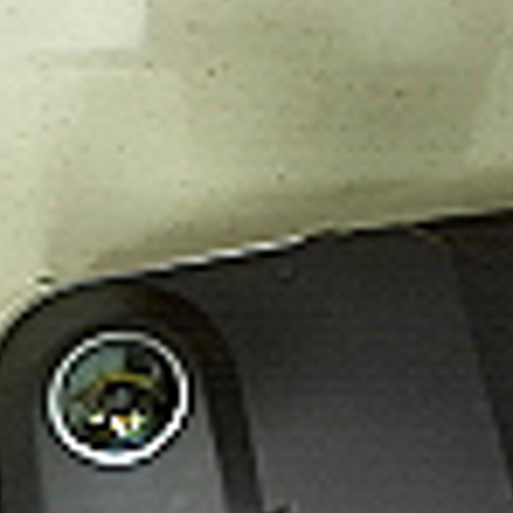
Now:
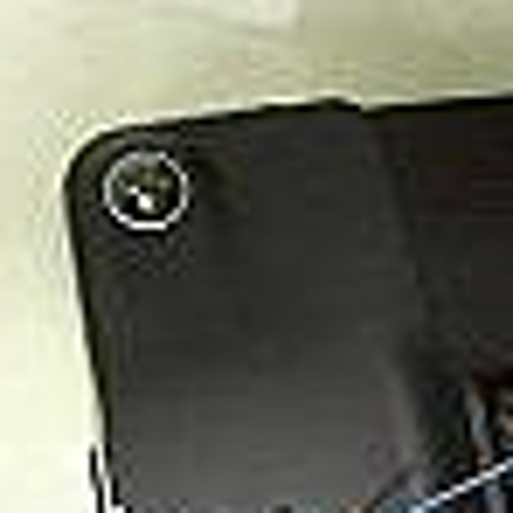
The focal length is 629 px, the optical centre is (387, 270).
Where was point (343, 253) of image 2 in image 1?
[414, 477]
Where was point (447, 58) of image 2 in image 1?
[480, 124]
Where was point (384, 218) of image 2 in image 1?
[471, 418]
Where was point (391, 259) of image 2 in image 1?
[482, 484]
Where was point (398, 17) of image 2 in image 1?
[425, 71]
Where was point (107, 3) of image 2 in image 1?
[64, 38]
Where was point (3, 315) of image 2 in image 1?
out of view
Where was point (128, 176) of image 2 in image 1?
[90, 377]
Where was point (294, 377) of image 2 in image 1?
out of view
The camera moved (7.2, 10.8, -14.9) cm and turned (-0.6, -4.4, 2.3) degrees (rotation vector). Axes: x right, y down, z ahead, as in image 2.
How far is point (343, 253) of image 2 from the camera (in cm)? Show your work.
Same point in image 1: (414, 477)
Lens distortion: small
Without the rotation = (414, 477) rotated by (0.6, 4.4, -2.3) degrees = (471, 469)
Disparity in y = 469 - 253 = 216 px
Pixels from centre = 469 - 270 = 199 px
Depth = (focal length · move down - pixels from centre · move ahead) / disparity = (629 · 10.8 - 199 · (-14.9)) / 216 = (6793.2 - (-2965.1)) / 216 = 9758.3 / 216 = 45.2 cm
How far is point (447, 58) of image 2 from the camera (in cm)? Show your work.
Same point in image 1: (480, 124)
Lens distortion: small
Without the rotation = (480, 124) rotated by (0.6, 4.4, -2.3) degrees = (524, 110)
Disparity in x = 524 - 447 = 77 px
Pixels from centre = 524 - 387 = 137 px
Depth = (focal length · move right - pixels from centre · move ahead) / disparity = (629 · 7.2 - 137 · (-14.9)) / 77 = (4528.8 - (-2041.3)) / 77 = 6570.1 / 77 = 85.3 cm
